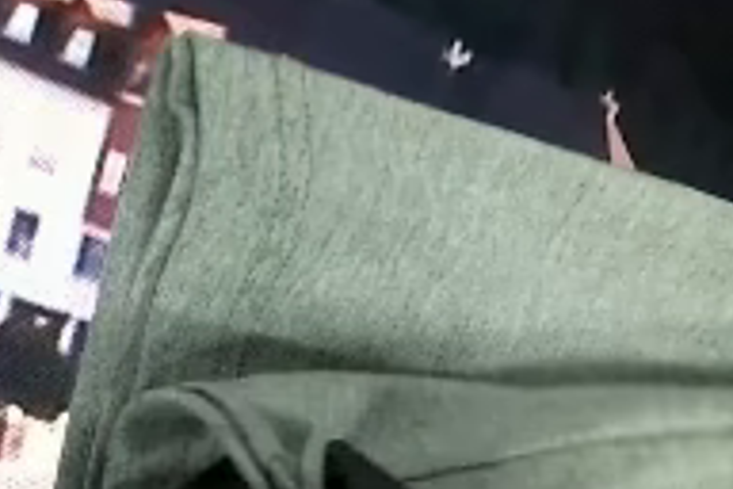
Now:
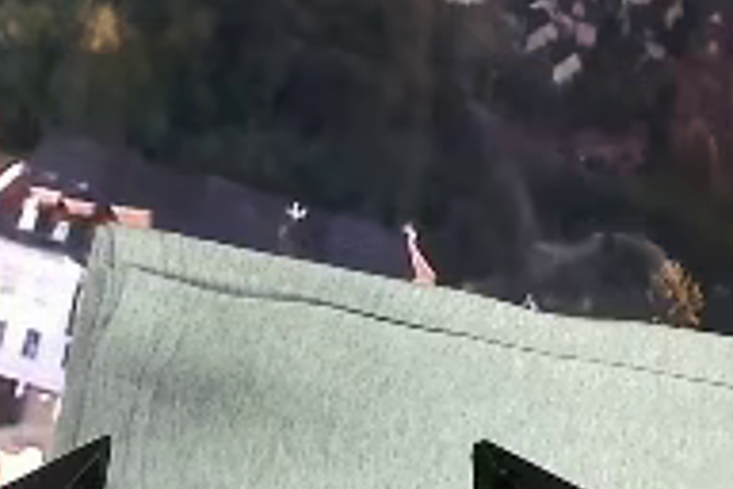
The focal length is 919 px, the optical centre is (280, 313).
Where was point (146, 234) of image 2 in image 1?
[219, 66]
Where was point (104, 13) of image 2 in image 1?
out of view
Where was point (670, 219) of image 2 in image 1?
out of view
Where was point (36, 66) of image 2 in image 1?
out of view
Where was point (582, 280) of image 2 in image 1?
out of view
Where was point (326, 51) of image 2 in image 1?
out of view
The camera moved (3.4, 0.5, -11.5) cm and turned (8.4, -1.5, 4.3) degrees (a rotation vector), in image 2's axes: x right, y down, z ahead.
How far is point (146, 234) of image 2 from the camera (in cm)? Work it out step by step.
Match in image 1: (219, 66)
Lens distortion: small
Corrected for the turn = (219, 66) rotated by (-8.4, 1.5, -4.3) degrees = (232, 210)
Shift in x = 232 - 146 = 86 px
Pixels from centre = 232 - 280 = -48 px
Depth = (focal length * move right - pixels from centre * move ahead) / shift = (919 * 3.4 - (-48) * (-11.5)) / 86 = (3124.6 - 552) / 86 = 2572.6 / 86 = 29.9 cm
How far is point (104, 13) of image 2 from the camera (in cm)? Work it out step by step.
Match in image 1: out of view, so can't triangulate
Estimated depth: about 30.0 cm
